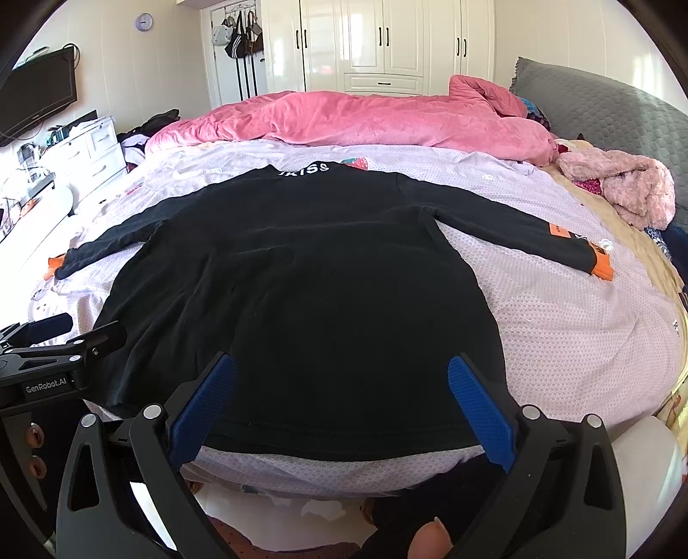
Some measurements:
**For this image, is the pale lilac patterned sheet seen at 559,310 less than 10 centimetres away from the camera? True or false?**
false

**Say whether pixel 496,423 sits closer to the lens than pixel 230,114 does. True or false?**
true

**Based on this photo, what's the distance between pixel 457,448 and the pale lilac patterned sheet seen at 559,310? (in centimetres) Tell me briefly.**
It comes to 17.8 centimetres.

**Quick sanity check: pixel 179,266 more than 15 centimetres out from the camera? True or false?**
true

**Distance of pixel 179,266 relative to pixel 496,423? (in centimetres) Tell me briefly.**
That's roughly 32.7 centimetres.

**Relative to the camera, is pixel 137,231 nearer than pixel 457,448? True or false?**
false

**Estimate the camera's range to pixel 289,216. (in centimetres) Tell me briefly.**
I'd estimate 34.8 centimetres.

